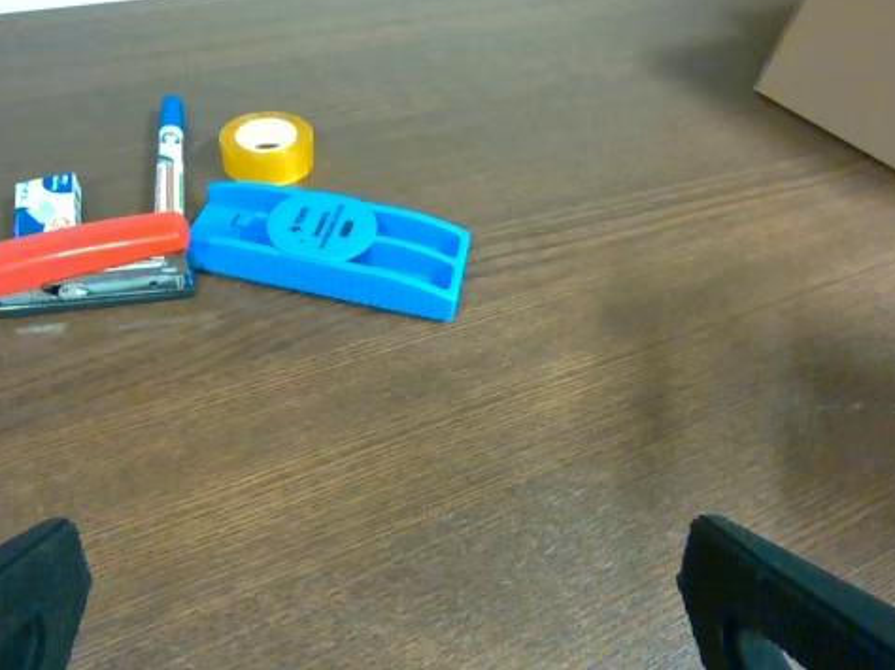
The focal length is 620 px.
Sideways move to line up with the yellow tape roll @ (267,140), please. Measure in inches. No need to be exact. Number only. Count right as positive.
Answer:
-3
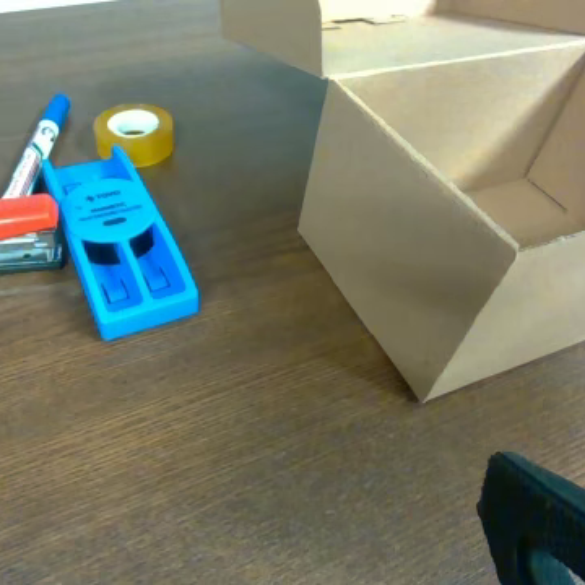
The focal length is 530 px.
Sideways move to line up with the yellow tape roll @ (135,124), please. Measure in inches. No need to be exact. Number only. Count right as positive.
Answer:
-3
